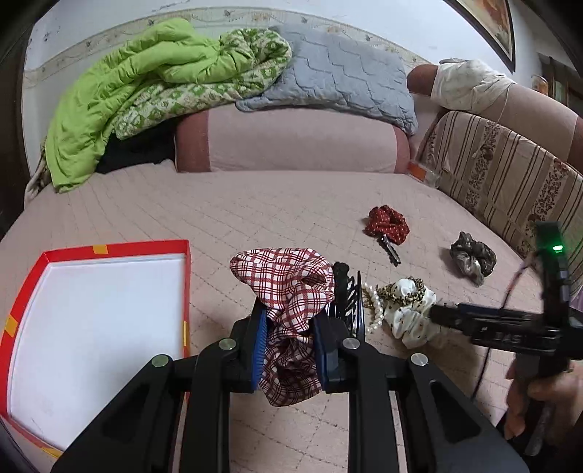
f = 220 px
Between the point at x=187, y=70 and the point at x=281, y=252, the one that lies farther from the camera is the point at x=187, y=70.
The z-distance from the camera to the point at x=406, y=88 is 652 millimeters.
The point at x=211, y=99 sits 489 millimeters from the camera.
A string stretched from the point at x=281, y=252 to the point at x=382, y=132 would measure 758 millimeters.
